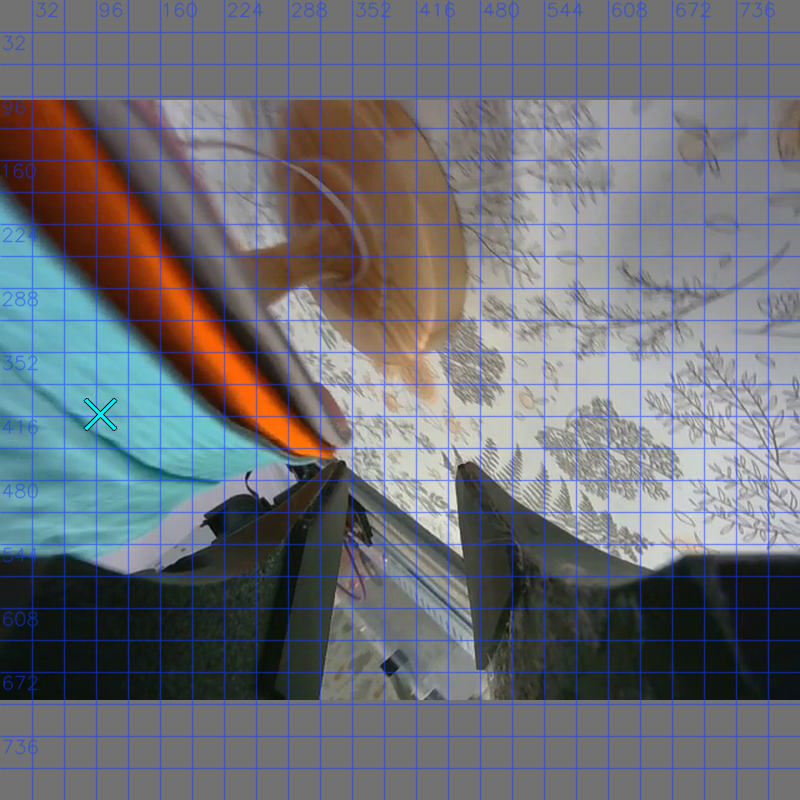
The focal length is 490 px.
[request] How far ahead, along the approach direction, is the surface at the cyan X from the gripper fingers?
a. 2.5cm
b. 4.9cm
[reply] a
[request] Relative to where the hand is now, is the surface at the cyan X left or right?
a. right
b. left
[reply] b
